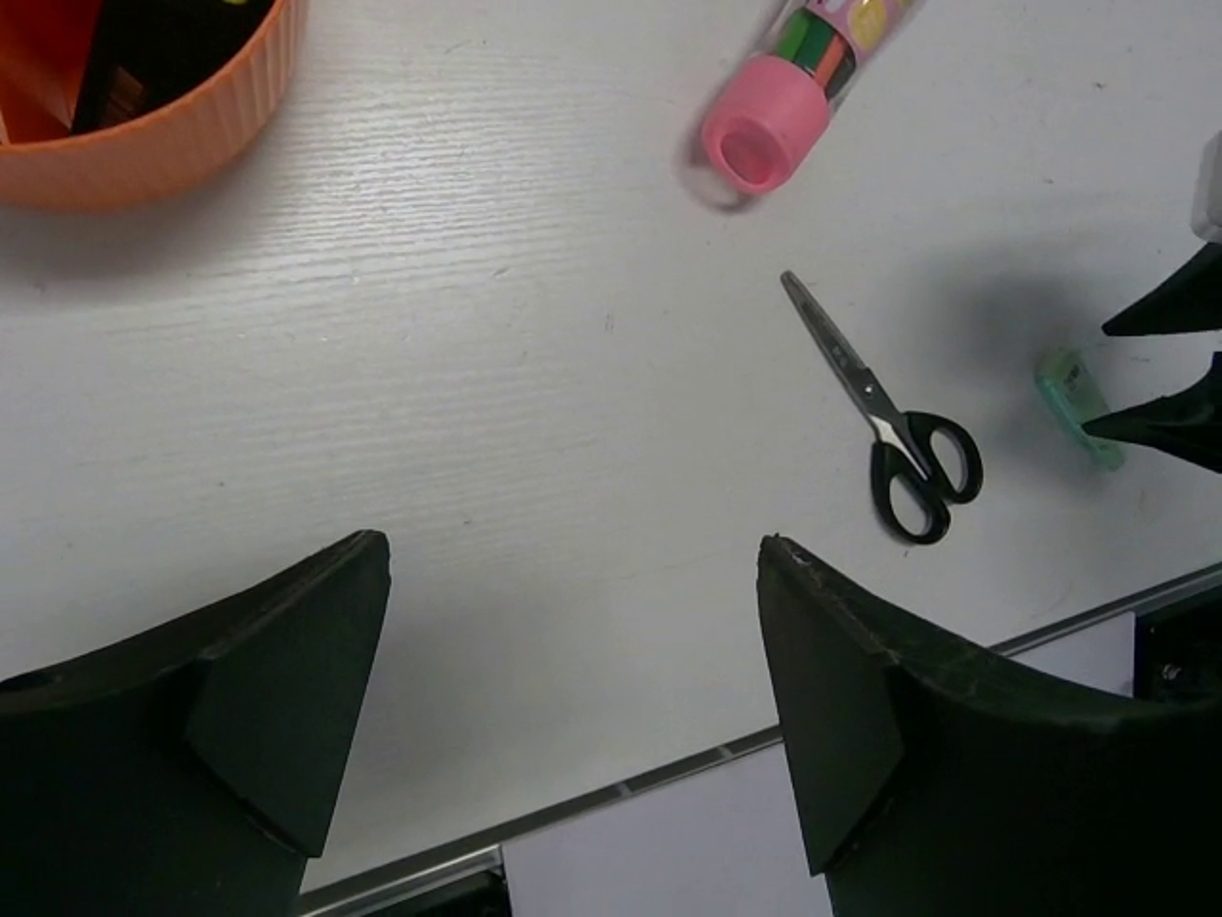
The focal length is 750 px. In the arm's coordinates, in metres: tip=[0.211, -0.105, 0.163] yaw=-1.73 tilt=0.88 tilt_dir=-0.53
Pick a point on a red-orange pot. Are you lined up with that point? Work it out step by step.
Red-orange pot: pixel (151, 132)
Spot straight below the gripper: (426, 477)
Error right in the image ≈ -0.078 m
Error up in the image ≈ 0.091 m
Image right, in the arm's axes = (cos(yaw), sin(yaw)) = (cos(-1.73), sin(-1.73)) = (-0.159, -0.987)
Image up, in the arm's axes = (-sin(yaw), cos(yaw)) = (0.987, -0.159)
Move = error right × image right + error up × image up = -0.078 × (-0.159, -0.987) + 0.091 × (0.987, -0.159) = (0.102, 0.063) m
Goal = tip + move = (0.211, -0.105) + (0.102, 0.063) = (0.313, -0.042) m
Distance to move = √(0.102² + 0.063²) = 0.120 m
Lined up (within 0.02 m)? 0.120 ≥ 0.02, so no
